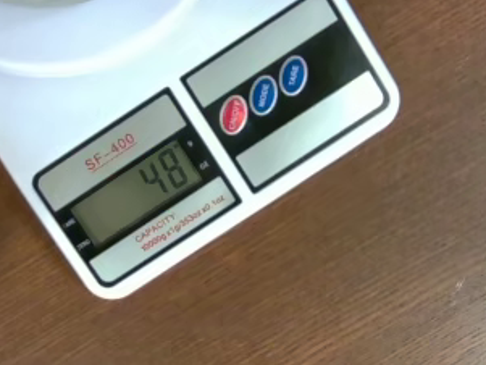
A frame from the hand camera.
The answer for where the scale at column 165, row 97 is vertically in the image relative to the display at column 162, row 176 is up.
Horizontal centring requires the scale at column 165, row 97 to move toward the right.
